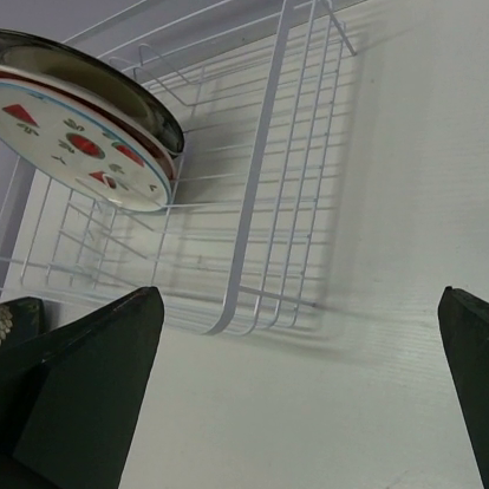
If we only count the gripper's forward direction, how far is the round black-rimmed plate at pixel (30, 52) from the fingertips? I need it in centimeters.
27.5
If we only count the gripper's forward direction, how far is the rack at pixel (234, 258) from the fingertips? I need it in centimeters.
9.3
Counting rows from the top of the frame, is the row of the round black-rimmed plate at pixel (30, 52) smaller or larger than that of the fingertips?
smaller
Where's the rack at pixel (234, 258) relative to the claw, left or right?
left
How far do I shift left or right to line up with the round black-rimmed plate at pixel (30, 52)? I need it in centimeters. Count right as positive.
-22.1
